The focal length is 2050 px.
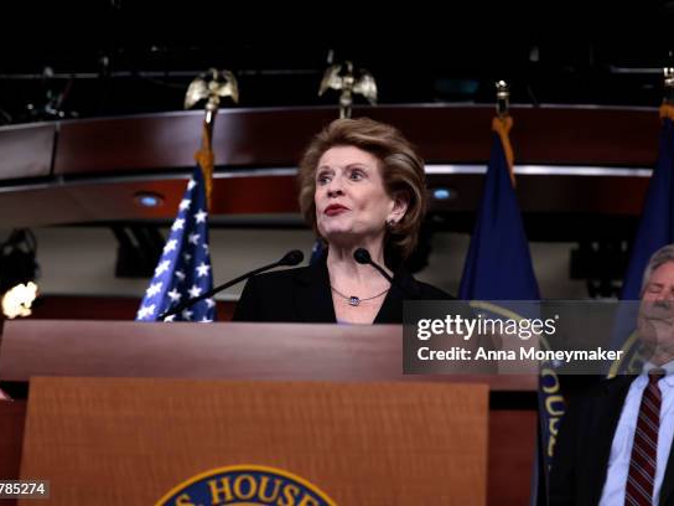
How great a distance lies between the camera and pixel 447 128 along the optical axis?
7.75m

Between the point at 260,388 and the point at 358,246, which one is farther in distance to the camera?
the point at 358,246

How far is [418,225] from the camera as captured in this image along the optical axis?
468 centimetres

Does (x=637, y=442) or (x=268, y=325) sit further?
(x=637, y=442)

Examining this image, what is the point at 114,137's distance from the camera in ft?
27.1

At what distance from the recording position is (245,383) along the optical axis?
2.43 metres

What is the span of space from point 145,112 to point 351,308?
4.74 metres

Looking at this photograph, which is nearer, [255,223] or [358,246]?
[358,246]

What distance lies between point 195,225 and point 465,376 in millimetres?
4909

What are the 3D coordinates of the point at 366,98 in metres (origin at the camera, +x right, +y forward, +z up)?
(0.11, 7.72, 0.58)

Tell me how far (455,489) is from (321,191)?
2032 millimetres

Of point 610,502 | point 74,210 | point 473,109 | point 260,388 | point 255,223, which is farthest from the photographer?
point 255,223

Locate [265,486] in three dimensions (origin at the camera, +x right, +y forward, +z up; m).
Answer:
(-0.08, 2.34, -0.27)

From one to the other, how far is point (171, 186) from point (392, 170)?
394cm

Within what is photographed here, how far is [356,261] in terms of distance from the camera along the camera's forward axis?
4.19 meters

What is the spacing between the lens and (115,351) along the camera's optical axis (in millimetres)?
2517

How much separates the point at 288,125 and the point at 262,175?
223mm

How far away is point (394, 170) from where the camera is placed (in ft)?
14.7

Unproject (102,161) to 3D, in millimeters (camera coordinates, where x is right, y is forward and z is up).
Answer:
(-957, 8343, 371)

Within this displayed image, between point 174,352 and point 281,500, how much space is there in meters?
0.28

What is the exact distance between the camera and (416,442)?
2.36 meters

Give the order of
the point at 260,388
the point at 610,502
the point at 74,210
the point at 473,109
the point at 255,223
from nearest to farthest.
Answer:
1. the point at 260,388
2. the point at 610,502
3. the point at 473,109
4. the point at 74,210
5. the point at 255,223

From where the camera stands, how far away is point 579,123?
303 inches
